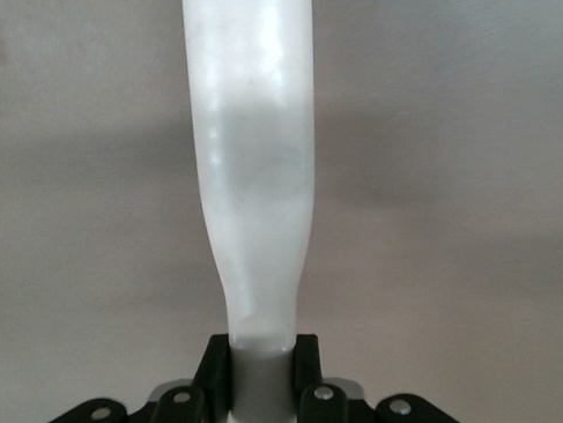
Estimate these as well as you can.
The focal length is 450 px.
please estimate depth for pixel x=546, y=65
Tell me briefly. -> Roughly 7.5 inches from the viewpoint.
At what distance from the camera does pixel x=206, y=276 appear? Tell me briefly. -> Maybe 10.1 inches.
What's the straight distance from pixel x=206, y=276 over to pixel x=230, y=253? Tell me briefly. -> The distance is about 4.5 inches.
